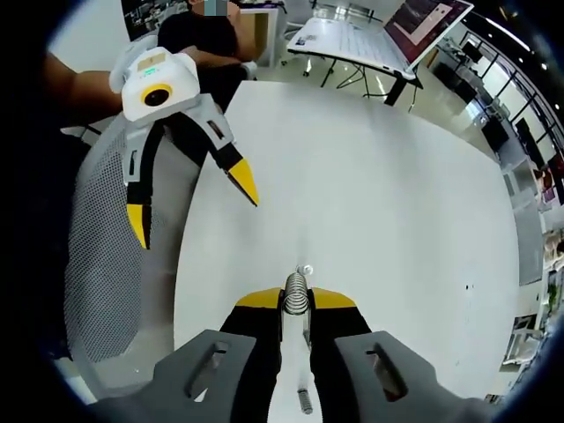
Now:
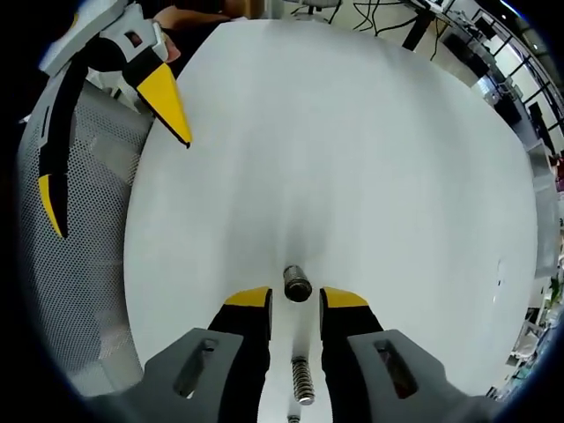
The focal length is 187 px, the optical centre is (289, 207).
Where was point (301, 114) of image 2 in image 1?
[308, 175]
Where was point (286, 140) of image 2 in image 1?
[299, 194]
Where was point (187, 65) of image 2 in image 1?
hidden
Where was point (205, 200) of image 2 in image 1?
[250, 229]
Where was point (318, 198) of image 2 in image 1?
[318, 229]
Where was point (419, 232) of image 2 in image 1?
[384, 249]
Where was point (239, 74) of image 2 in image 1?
[265, 140]
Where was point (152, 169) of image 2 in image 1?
[206, 205]
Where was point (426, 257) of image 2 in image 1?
[390, 265]
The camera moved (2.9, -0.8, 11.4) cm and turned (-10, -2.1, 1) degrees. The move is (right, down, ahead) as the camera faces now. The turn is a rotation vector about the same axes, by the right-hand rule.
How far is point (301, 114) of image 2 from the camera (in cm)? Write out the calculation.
Match in image 1: (308, 175)
Lens distortion: too large to triangulate
Depth ≈ 17.9 cm
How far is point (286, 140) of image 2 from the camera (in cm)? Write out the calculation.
Match in image 1: (299, 194)
Lens distortion: small
Without the rotation = (299, 194) rotated by (10, 2.1, -1) degrees = (306, 160)
Parallax in x = 306 - 286 = 20 px
Pixels from centre = 306 - 289 = 17 px
Depth = (focal length * move right - pixels from centre * move ahead) / parallax = (187 * 2.9 - 17 * 11.4) / 20 = (542.3 - 193.8) / 20 = 348.5 / 20 = 17.4 cm
